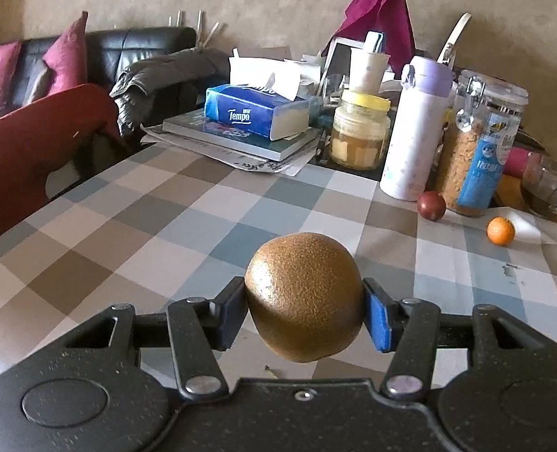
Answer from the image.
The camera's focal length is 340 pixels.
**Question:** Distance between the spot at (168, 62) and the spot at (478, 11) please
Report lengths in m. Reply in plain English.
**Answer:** About 1.263 metres, straight-line.

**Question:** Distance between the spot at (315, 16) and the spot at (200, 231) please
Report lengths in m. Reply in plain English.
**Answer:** About 1.405 metres, straight-line.

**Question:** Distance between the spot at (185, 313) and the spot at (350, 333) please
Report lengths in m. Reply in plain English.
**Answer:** About 0.065 metres, straight-line.

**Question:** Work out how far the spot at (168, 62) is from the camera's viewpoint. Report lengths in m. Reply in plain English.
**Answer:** That's 0.749 metres.

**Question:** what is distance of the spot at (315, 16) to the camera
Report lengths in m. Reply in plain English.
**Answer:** Close to 1.342 metres.

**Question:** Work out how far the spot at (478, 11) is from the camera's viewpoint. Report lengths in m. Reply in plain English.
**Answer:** Around 1.050 metres.

